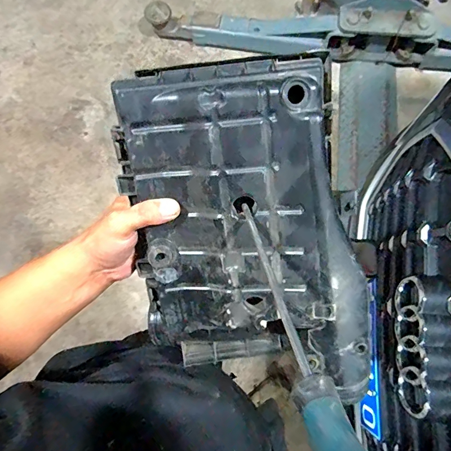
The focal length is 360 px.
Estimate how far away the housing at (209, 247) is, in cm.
37.8
